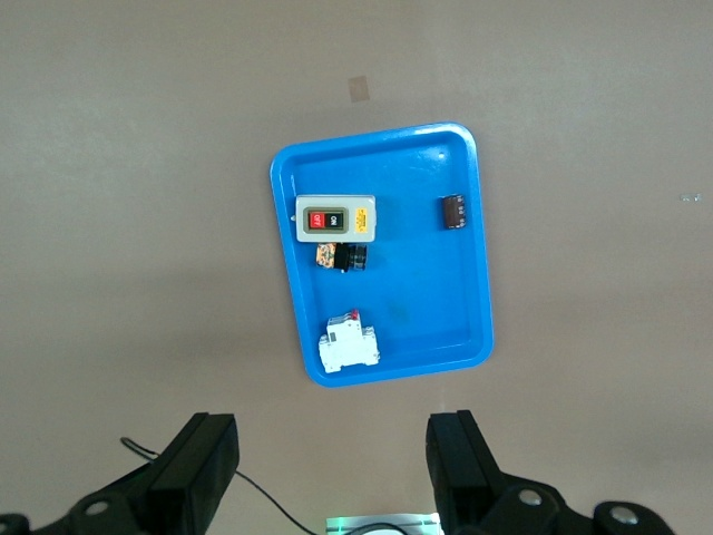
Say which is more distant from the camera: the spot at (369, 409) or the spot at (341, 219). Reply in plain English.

The spot at (369, 409), by depth.

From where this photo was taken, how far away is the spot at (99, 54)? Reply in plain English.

About 21 inches from the camera.

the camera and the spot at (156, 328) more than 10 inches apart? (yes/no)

yes

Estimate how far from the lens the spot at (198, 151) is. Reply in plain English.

It's about 22 inches away.

